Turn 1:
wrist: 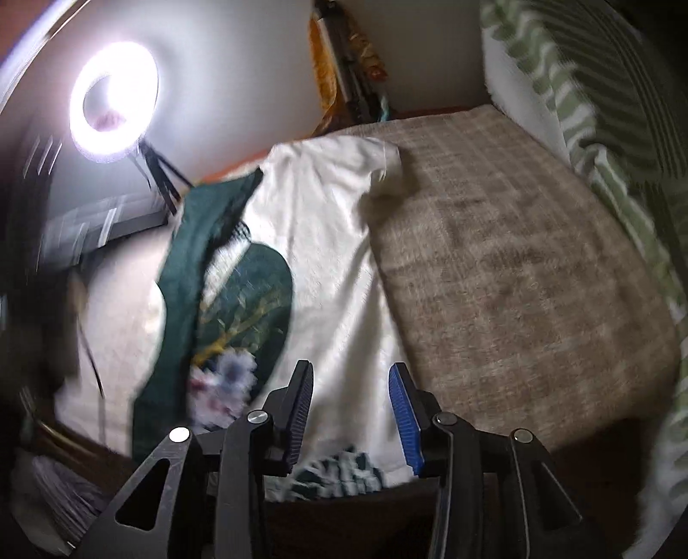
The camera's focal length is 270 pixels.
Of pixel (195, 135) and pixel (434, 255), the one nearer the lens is pixel (434, 255).
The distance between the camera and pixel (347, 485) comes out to 15 cm.
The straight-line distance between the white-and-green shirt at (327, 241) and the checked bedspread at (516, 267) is 19 cm.
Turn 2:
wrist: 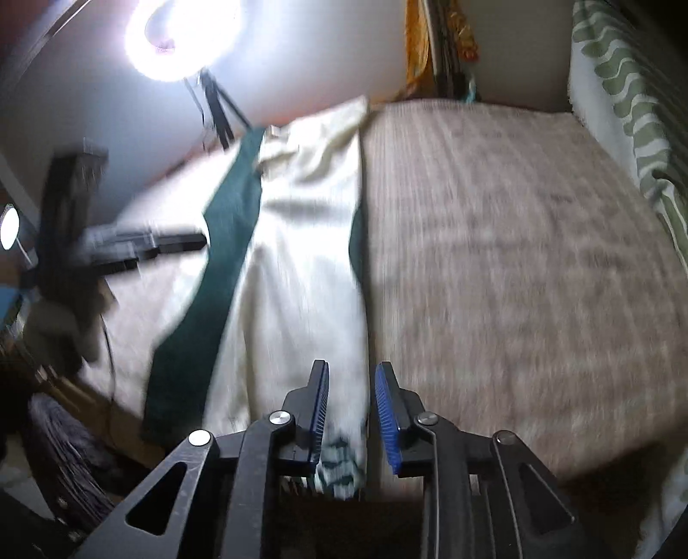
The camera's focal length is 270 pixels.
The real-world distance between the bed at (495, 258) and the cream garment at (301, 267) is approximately 16 cm.
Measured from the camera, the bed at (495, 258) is 19 cm away.
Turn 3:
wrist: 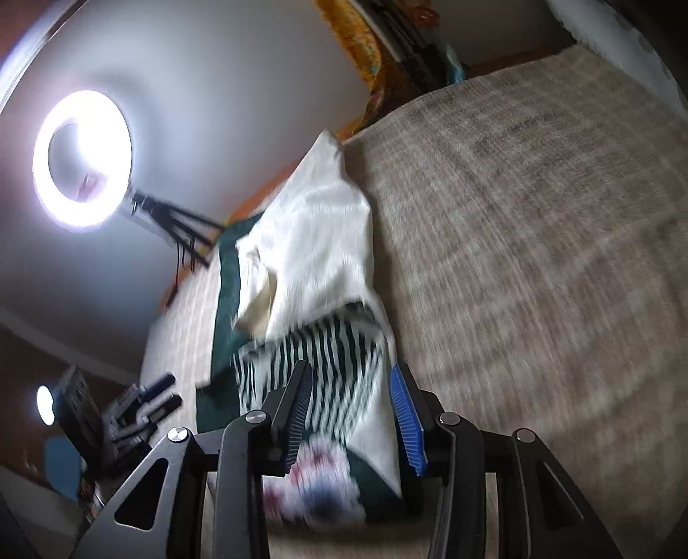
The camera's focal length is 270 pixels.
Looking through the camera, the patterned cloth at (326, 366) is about 19 cm away.
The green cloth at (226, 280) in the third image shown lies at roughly 35 cm from the camera.
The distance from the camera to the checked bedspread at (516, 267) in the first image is 20 cm.
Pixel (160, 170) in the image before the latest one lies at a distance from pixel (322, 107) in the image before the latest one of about 53 cm.
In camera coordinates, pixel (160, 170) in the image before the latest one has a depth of 61 cm.
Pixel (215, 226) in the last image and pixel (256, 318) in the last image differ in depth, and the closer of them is pixel (256, 318) in the last image.
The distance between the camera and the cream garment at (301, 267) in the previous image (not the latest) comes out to 22 cm.
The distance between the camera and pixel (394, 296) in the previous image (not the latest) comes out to 20 cm.
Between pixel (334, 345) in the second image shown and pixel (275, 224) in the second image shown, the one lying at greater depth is pixel (275, 224) in the second image shown.
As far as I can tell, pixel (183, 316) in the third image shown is 47 cm from the camera.
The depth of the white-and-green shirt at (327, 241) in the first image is 28 cm.
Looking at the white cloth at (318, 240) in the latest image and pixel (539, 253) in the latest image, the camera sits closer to pixel (539, 253) in the latest image.
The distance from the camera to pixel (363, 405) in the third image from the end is 19 cm.
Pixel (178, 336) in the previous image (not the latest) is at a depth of 22 cm.
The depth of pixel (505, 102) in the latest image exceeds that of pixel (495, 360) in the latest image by 5 cm.
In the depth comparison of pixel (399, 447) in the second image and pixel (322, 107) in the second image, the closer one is pixel (399, 447) in the second image.
